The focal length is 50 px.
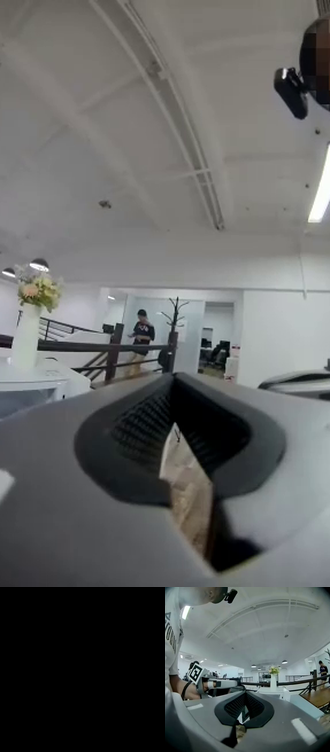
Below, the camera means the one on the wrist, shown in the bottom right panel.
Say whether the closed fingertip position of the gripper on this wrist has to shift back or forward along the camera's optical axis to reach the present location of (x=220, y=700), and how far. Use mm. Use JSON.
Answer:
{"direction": "back", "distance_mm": 44}

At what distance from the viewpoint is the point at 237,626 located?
1921 mm

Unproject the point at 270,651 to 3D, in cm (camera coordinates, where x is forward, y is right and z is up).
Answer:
(384.4, 203.5, 157.9)

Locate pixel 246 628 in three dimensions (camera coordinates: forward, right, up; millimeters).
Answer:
(2081, -54, 2147)

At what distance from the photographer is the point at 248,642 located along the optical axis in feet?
9.878

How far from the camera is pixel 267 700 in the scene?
6.8cm

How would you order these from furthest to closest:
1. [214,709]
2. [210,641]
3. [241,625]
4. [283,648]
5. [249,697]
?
[283,648], [210,641], [241,625], [249,697], [214,709]

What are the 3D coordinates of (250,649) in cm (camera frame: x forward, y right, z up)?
(364.2, 26.9, 161.3)

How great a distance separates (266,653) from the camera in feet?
13.817

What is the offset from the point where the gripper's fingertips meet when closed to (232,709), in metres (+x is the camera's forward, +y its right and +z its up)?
(-0.038, -0.018, -0.019)

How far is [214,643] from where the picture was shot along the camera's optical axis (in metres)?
2.476

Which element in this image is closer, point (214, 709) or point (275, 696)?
point (214, 709)

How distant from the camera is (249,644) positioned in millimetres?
3166

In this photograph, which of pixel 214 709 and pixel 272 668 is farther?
pixel 272 668

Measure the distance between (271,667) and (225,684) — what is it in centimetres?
68.5

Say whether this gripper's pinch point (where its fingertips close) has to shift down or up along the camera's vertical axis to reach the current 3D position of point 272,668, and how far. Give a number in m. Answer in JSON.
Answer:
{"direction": "up", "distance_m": 0.062}

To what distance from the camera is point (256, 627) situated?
2002 millimetres

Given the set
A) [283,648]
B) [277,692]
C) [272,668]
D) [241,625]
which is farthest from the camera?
[283,648]

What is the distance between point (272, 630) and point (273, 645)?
1.355m

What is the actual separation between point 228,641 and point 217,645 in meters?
0.822

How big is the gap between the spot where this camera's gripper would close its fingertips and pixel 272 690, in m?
0.704

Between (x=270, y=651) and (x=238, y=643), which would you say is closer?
(x=238, y=643)

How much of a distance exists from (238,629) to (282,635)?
2.616 meters

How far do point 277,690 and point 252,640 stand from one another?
3168 millimetres

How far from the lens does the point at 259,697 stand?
85mm

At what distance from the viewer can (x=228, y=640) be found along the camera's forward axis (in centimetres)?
272.3

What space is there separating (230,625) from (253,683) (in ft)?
9.208
